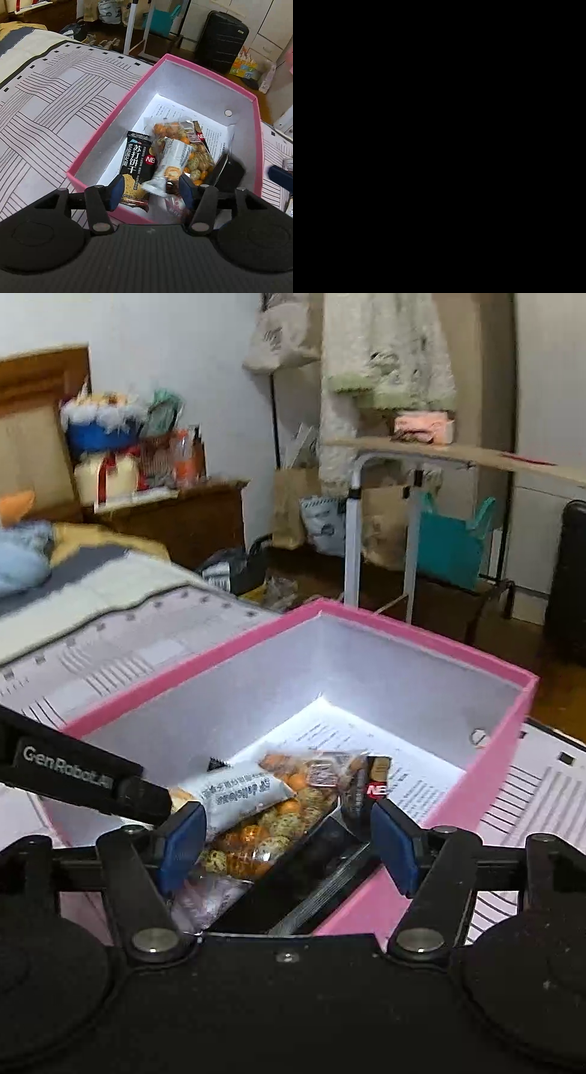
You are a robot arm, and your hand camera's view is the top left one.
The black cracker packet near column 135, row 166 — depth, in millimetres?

Roughly 261 mm.

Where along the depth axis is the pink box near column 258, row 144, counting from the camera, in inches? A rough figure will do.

Depth: 8 in.

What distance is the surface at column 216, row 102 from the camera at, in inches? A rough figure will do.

Roughly 13 in.

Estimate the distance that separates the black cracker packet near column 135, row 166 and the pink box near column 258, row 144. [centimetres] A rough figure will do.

Roughly 19 cm in a straight line.

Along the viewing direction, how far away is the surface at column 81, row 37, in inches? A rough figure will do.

Its depth is about 32 in.

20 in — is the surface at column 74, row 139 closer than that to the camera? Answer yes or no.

yes

